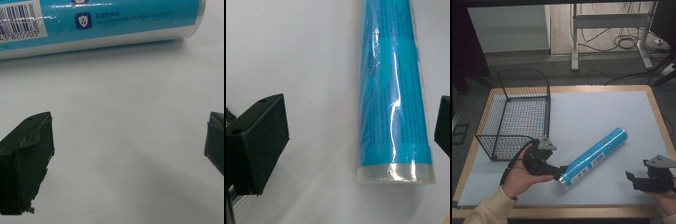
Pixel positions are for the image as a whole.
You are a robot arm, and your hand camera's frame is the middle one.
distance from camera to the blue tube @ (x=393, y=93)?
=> 6.2 inches
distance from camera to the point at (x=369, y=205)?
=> 7.2 inches
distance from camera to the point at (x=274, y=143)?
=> 3.6 inches
